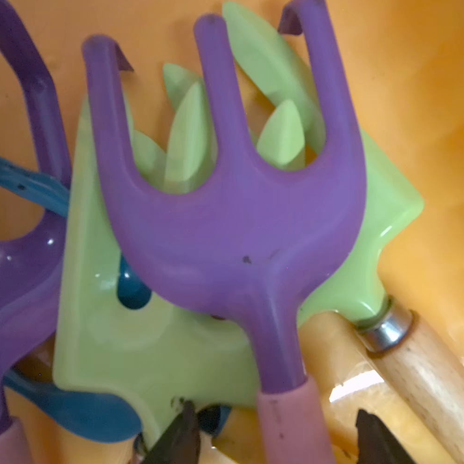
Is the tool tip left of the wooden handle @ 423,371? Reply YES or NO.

YES.

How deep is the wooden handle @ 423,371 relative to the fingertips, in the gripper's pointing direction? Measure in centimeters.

1.1

